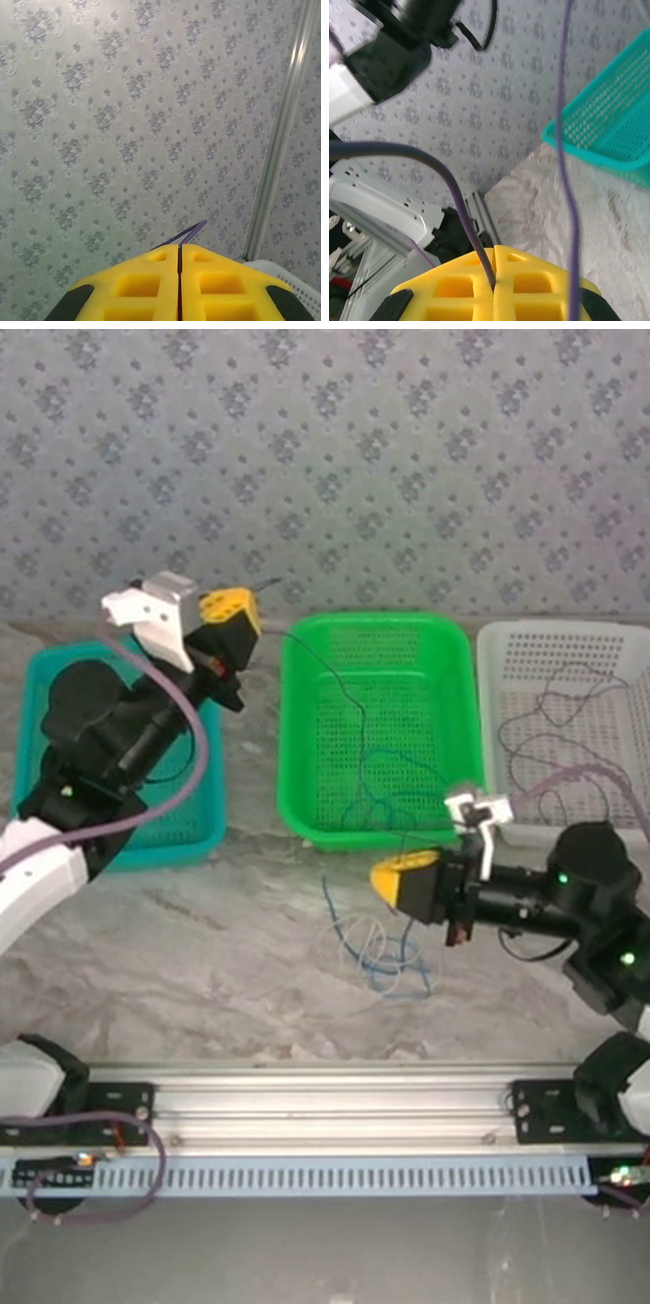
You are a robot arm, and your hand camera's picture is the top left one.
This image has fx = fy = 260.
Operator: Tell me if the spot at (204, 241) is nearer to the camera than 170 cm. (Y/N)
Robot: Y
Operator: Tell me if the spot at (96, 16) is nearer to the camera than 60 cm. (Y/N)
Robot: Y
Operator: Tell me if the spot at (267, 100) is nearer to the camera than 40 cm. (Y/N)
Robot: N
